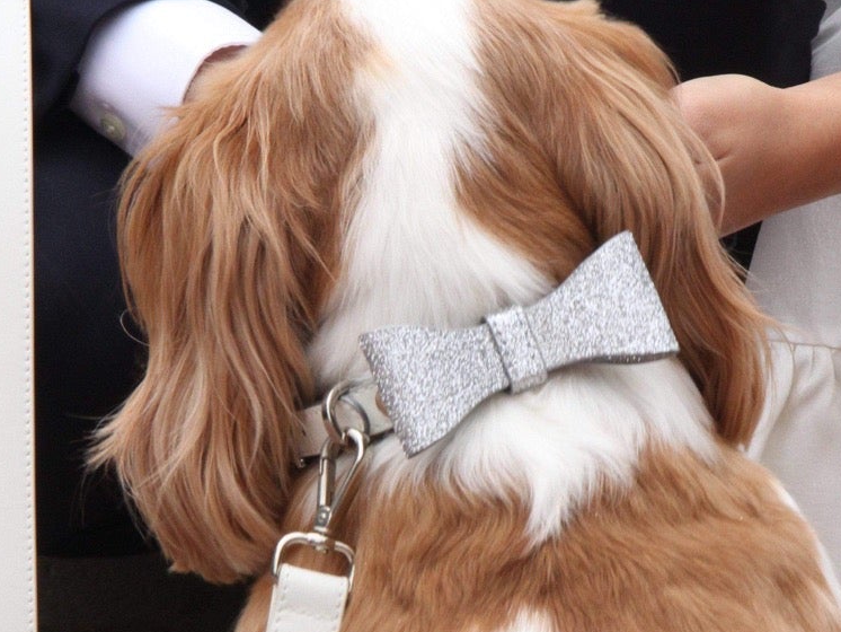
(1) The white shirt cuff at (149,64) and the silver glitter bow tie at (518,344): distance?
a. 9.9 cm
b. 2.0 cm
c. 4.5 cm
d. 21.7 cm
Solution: d. 21.7 cm
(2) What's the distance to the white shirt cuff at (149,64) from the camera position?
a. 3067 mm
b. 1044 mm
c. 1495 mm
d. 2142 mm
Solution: b. 1044 mm
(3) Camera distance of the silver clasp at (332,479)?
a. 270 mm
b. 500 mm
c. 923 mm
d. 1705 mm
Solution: c. 923 mm
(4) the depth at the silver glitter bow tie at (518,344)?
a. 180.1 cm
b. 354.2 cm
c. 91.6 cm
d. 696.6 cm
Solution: c. 91.6 cm
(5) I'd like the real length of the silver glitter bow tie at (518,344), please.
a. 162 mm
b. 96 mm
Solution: b. 96 mm
